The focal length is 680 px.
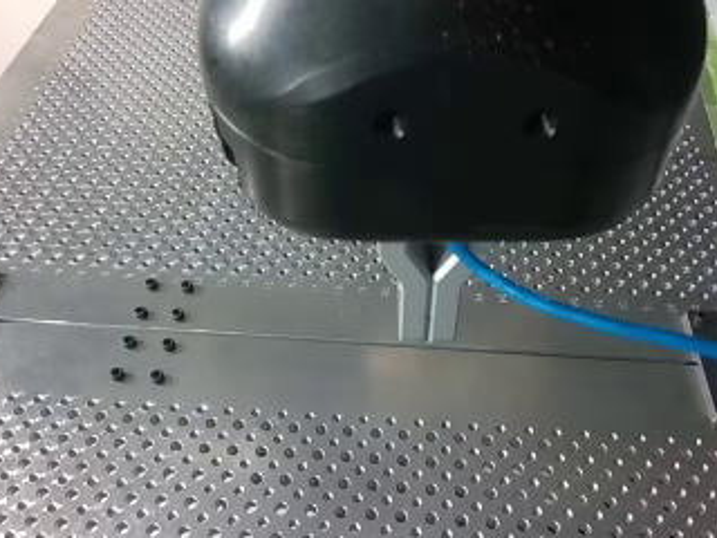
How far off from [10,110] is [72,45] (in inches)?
5.29

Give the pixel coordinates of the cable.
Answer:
(621, 330)

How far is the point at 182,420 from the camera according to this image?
49.7cm

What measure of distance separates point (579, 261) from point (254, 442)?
32.2 cm

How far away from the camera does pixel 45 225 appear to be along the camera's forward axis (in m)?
0.630

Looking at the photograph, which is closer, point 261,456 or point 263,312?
point 261,456

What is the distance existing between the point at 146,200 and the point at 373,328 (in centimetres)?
26.1

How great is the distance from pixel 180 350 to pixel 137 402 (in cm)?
5.1

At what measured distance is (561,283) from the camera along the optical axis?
583mm

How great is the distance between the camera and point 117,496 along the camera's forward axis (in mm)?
456

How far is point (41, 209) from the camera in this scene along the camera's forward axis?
25.34 inches

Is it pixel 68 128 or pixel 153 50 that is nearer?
pixel 68 128

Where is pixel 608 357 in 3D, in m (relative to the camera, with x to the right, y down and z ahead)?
(0.197, 0.070, 0.531)

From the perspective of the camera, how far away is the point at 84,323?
1.818 feet

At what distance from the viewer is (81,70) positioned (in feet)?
2.627

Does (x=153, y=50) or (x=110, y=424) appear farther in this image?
(x=153, y=50)

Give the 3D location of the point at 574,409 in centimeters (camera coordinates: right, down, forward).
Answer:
(16.1, 10.4, 50.0)

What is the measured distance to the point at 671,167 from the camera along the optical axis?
68.8 centimetres
